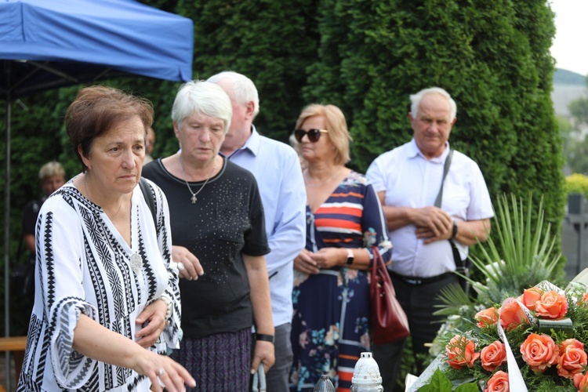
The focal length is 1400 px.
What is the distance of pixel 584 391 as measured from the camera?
351cm

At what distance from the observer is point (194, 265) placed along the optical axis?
5.63 m

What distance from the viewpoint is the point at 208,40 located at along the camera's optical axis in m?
12.7

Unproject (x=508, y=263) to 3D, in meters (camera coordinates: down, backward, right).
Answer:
(0.26, -5.40, 0.83)

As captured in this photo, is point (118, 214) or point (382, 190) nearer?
point (118, 214)

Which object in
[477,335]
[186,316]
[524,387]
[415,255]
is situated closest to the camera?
[524,387]

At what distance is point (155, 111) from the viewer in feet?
46.0

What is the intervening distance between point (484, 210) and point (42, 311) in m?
5.31

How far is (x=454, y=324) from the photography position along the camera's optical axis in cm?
555

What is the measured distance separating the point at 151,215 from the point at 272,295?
2375 millimetres

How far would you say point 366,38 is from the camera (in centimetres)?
1058

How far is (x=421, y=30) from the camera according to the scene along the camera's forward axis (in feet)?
34.5

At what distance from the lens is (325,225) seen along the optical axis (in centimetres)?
819

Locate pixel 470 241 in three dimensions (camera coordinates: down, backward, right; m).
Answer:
(0.29, -8.95, 1.13)

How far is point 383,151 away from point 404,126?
9.6 inches

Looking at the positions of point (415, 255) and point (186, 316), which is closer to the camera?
point (186, 316)

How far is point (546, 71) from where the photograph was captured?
11455 mm

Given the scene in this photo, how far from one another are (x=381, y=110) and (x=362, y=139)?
0.28 m

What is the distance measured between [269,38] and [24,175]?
458cm

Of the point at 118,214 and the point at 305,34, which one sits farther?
the point at 305,34

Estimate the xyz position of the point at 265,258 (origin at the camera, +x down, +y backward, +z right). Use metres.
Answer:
(0.31, -6.90, -0.14)

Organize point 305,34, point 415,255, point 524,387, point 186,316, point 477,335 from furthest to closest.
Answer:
1. point 305,34
2. point 415,255
3. point 186,316
4. point 477,335
5. point 524,387

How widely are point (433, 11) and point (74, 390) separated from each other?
6712mm
